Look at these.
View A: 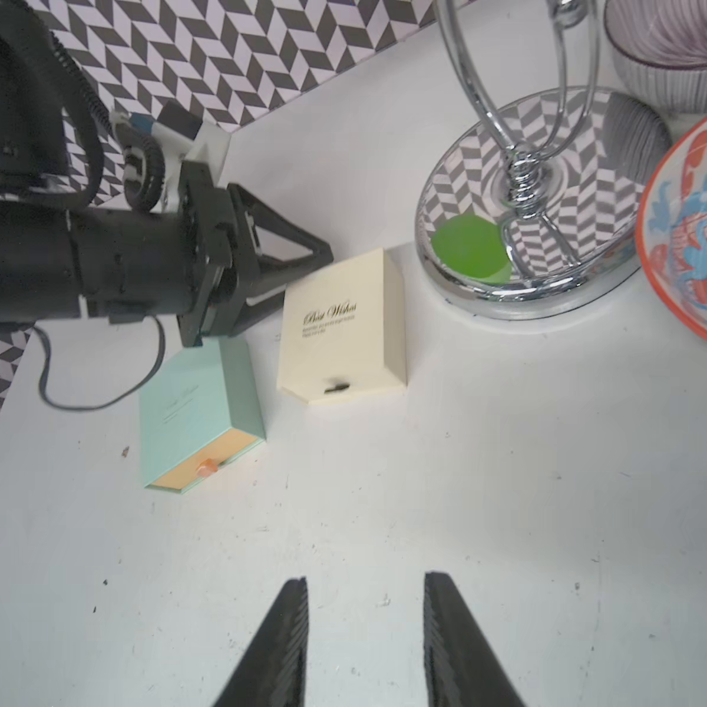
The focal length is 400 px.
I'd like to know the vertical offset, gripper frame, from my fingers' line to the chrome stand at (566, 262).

up by 4 cm

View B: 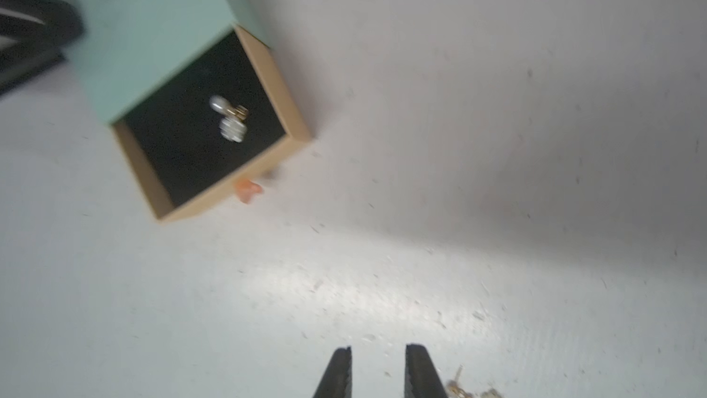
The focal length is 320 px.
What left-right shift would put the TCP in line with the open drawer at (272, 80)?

left by 4 cm

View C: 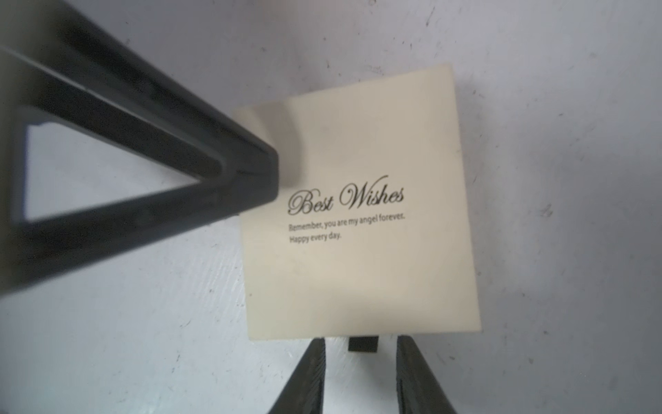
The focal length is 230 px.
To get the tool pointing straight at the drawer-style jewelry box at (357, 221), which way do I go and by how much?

right by 0 cm, up by 5 cm

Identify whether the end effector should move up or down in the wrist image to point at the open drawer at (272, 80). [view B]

up

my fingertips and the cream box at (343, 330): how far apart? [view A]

18 cm

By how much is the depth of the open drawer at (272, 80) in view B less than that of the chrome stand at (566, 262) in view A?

4 cm

